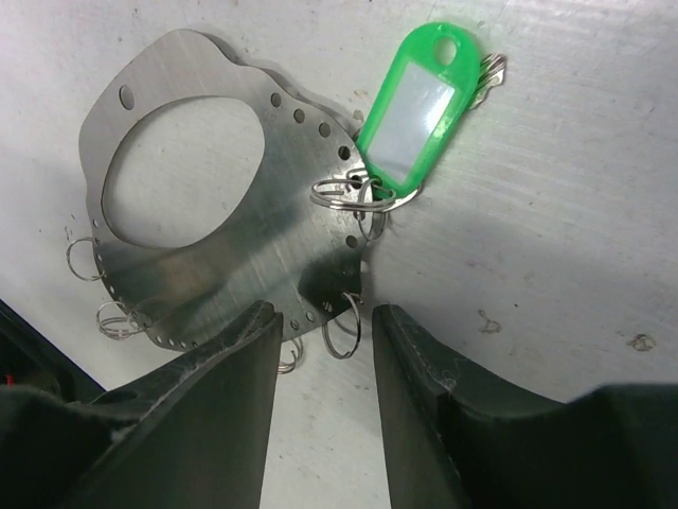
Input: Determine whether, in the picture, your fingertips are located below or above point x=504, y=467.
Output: In the picture, the fingertips are above point x=504, y=467.
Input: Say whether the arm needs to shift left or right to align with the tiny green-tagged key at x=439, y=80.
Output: I'm going with right.
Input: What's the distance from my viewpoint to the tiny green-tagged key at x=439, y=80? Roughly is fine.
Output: Its depth is about 11 centimetres.
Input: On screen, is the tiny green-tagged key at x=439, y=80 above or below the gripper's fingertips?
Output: In the photo, the tiny green-tagged key at x=439, y=80 is above the gripper's fingertips.
